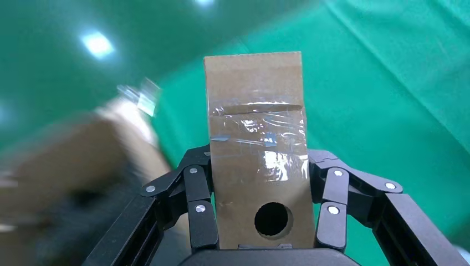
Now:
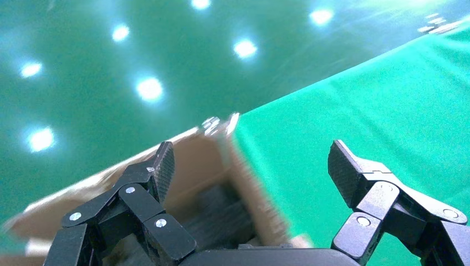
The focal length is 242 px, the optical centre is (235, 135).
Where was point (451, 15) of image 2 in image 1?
out of view
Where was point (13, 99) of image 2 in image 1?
out of view
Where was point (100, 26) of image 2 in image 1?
out of view
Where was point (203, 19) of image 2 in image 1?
out of view
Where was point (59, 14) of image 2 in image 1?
out of view
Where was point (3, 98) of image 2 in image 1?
out of view
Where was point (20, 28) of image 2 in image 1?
out of view
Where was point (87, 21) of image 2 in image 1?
out of view
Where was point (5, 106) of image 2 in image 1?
out of view
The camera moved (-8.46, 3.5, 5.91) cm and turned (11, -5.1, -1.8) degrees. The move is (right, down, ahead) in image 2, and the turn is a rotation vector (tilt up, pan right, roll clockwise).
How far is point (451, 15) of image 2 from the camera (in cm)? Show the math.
Match in image 1: out of view, so can't triangulate
Depth ≈ 61.0 cm
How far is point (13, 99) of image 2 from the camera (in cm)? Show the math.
Match in image 1: out of view, so can't triangulate
Depth ≈ 53.7 cm
